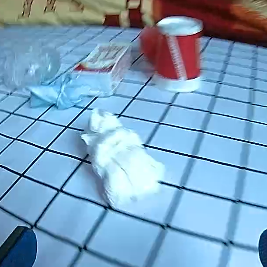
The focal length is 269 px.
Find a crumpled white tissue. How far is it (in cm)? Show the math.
Position in the image: (124, 163)
Edge pixels: (101, 111), (141, 198)
Apparent size = √((141 - 101)² + (198 - 111)²) = 96 px
True size ≈ 7.6 cm
Distance = focal length × true size / apparent size = 269 × 7.6 / 96 = 21.3 cm
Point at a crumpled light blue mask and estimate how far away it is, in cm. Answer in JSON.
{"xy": [56, 95], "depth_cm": 29.5}
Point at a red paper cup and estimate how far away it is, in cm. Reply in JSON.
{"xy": [179, 54], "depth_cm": 29.9}
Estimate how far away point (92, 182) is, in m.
0.218
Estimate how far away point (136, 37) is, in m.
0.500
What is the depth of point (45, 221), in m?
0.188
